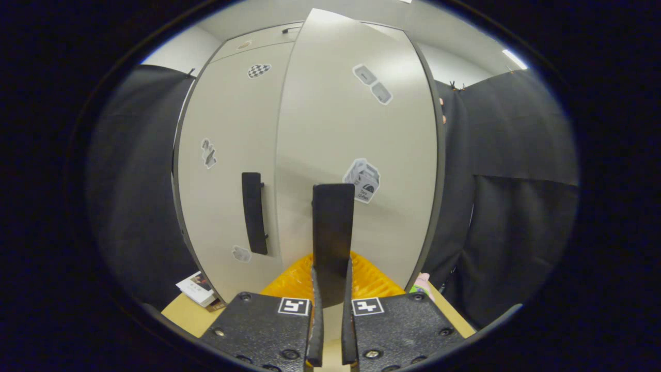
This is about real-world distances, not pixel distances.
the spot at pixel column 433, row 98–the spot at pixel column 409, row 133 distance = 10.1 cm
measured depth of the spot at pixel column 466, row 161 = 77.1 cm
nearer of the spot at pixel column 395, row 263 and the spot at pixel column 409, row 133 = the spot at pixel column 409, row 133
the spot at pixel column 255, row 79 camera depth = 21.6 cm
